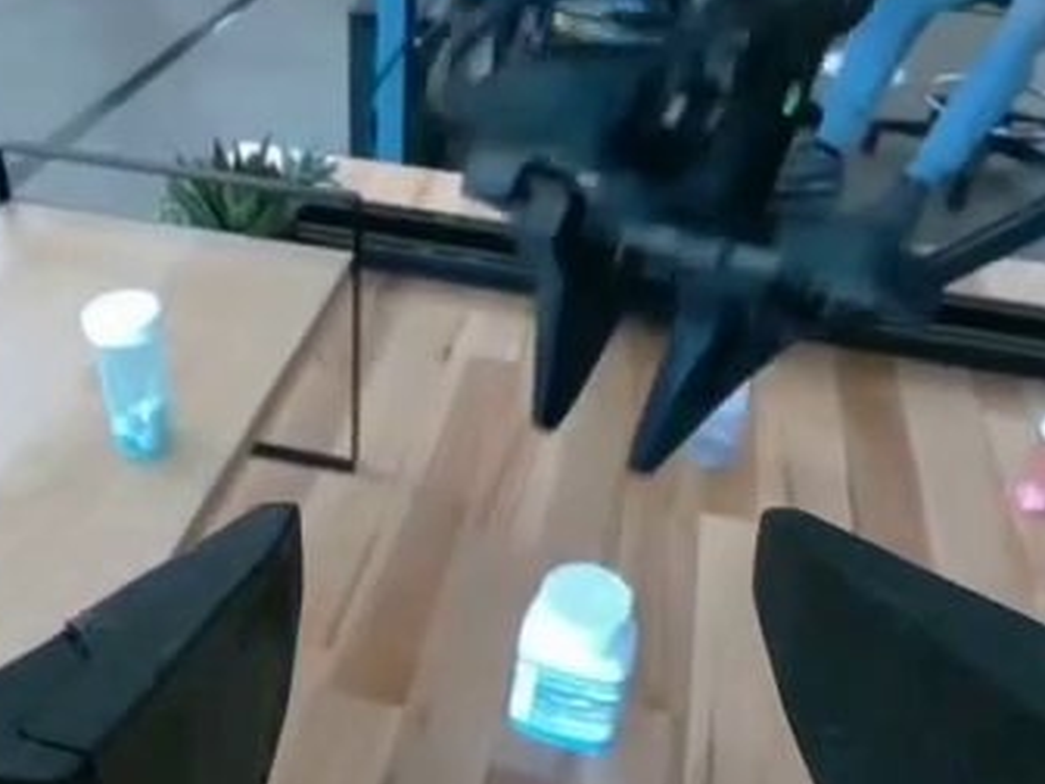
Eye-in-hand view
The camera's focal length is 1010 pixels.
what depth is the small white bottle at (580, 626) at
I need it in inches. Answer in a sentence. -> Along the camera's viewing axis, the small white bottle at (580, 626) is 16.4 inches out.
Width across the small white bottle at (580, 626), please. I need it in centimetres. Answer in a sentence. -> The span of the small white bottle at (580, 626) from edge to edge is 4.7 centimetres.
